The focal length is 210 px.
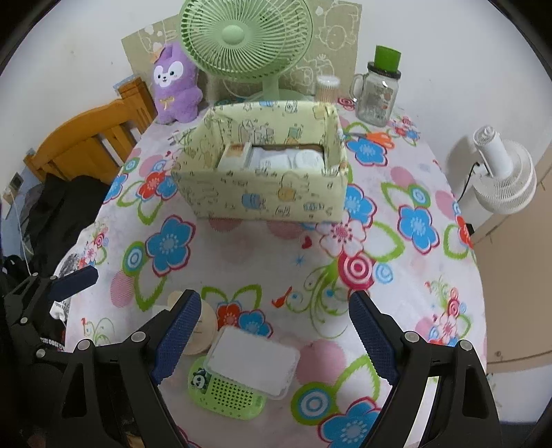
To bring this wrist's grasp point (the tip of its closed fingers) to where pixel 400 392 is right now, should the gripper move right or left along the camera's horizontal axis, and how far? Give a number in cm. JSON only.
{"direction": "right", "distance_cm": 3.7}

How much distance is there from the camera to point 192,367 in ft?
0.651

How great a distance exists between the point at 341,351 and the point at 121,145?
83.8cm

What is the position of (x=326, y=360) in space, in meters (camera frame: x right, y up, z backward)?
(0.058, -0.139, -0.203)

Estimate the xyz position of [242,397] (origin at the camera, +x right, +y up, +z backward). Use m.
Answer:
(-0.035, -0.176, -0.180)

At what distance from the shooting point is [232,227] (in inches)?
11.37

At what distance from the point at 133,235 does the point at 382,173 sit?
1.420 feet

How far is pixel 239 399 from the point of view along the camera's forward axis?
0.586 ft

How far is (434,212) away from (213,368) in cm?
38.2

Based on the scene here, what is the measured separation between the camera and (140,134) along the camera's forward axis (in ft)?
1.848

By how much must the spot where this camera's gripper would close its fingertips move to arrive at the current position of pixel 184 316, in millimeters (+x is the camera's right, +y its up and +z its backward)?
(-44, -2, 40)

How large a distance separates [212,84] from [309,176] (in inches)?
18.53

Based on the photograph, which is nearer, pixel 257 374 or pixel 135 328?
pixel 257 374

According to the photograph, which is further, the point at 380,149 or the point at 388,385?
the point at 380,149

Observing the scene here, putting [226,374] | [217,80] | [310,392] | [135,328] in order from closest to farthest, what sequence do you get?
[226,374], [310,392], [135,328], [217,80]

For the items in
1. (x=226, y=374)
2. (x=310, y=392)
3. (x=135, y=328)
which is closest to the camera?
(x=226, y=374)

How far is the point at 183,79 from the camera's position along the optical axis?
13.90 inches

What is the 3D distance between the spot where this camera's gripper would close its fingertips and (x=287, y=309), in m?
0.116

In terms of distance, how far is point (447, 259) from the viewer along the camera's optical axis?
24.1 centimetres

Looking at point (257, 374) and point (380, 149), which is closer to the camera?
point (257, 374)

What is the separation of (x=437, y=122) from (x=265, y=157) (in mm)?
602

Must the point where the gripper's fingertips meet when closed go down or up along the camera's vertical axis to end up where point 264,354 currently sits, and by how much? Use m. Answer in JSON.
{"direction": "down", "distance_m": 0.077}

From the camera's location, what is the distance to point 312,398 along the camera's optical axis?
0.182 m

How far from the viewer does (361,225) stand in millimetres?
278

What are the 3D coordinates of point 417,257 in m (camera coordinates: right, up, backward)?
(0.201, -0.030, -0.249)

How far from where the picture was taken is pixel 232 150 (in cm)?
32.5

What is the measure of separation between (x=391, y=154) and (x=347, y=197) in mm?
164
